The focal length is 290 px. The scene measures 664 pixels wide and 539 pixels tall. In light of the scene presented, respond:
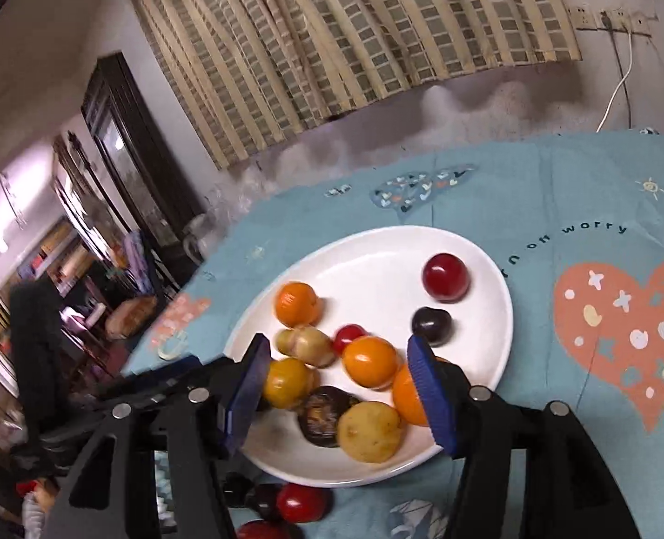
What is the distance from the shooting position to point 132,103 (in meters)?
1.059

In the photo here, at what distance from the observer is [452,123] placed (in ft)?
2.568

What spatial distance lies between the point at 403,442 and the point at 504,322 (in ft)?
0.322

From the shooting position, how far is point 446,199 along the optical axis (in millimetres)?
329

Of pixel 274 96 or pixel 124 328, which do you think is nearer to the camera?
pixel 274 96

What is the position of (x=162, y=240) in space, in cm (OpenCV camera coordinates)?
(-108.3, -18.3, 159.1)

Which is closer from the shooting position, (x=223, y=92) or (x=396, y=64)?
(x=396, y=64)

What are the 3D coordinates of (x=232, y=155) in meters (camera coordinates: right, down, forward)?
(-0.440, -0.500, 1.137)

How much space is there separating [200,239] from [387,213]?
2.679 feet

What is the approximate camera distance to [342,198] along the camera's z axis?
0.491 m

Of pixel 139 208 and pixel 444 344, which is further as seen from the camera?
pixel 139 208

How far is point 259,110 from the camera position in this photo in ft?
3.264

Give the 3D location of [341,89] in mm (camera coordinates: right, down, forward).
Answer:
(23, -522, 712)

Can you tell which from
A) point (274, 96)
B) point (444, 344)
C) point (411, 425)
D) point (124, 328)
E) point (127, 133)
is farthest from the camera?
point (124, 328)

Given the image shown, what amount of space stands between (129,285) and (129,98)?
2.079 metres

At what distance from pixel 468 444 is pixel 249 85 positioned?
3.996 feet

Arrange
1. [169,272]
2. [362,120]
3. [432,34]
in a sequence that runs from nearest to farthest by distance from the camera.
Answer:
[432,34] → [362,120] → [169,272]

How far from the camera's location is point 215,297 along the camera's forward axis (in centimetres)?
43.5

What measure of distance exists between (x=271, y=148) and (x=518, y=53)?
3.249 ft

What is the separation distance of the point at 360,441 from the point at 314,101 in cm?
84.5

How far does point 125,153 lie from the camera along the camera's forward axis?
3.939ft

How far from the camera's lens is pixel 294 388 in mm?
198

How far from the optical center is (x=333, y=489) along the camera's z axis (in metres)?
0.150
